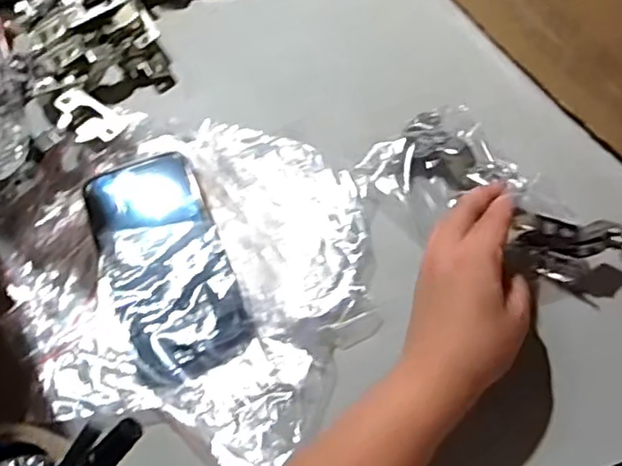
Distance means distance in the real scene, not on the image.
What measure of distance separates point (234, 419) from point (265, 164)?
189 mm

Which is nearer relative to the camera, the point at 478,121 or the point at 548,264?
the point at 548,264

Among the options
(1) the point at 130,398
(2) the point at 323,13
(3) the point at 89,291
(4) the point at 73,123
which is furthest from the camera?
(2) the point at 323,13

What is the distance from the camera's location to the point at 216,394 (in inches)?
16.16

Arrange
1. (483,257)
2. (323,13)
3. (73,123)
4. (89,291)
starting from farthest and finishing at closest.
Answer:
(323,13) → (73,123) → (89,291) → (483,257)

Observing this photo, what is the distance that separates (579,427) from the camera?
15.79 inches

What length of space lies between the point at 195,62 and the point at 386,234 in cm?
23.5

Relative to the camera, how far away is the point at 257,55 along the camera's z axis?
558 millimetres

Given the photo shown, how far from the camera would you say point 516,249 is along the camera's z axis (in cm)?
44.4

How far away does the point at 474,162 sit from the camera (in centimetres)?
46.6

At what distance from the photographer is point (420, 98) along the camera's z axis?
51.7cm

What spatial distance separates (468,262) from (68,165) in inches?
12.74

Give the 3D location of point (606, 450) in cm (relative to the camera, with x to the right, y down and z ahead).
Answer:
(18.8, 13.9, 39.3)

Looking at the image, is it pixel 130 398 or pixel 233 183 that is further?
pixel 233 183

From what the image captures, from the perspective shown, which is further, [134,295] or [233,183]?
[233,183]

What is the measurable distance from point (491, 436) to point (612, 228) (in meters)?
0.161

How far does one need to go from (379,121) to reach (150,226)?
19.4 cm

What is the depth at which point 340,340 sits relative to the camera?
1.408ft

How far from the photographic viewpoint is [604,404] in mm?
407

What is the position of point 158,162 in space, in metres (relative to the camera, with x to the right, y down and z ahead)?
(-0.117, -0.055, 0.493)

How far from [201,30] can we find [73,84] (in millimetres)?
123

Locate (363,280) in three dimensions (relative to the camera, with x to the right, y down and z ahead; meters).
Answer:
(0.038, 0.034, 0.450)

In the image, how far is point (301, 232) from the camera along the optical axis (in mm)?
453
